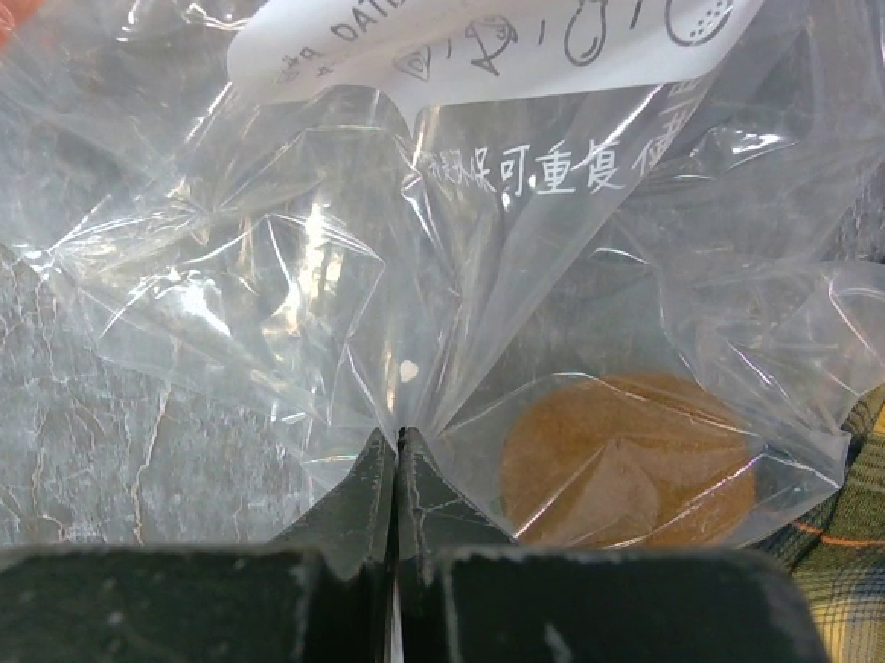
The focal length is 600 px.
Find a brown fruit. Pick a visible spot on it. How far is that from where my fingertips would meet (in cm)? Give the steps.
Where the fingertips would meet: at (396, 435), depth ≈ 14.9 cm
Brown fruit: at (622, 461), depth ≈ 17.8 cm
Forward = object depth - fingertip depth = 17.8 - 14.9 = 2.9 cm
Right of the fingertips ≈ 6.7 cm
Down from the fingertips ≈ 1.1 cm
Total distance = sqrt(forward^2 + right^2 + down^2) = sqrt(2.9^2 + 6.7^2 + 1.1^2) = 7.4 cm
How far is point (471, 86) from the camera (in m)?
0.171
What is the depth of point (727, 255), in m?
0.184
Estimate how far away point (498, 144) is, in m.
0.178
